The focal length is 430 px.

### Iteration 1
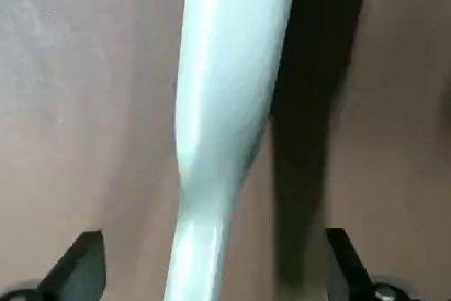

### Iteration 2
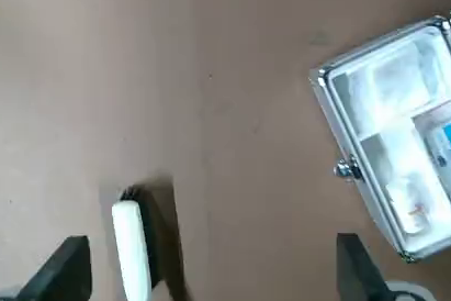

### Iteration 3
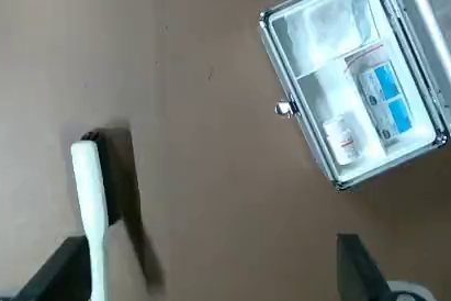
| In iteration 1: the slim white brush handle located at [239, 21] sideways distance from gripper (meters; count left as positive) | -0.008 |
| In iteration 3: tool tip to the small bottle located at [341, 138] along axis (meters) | 0.393 |
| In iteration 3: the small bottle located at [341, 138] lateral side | right |
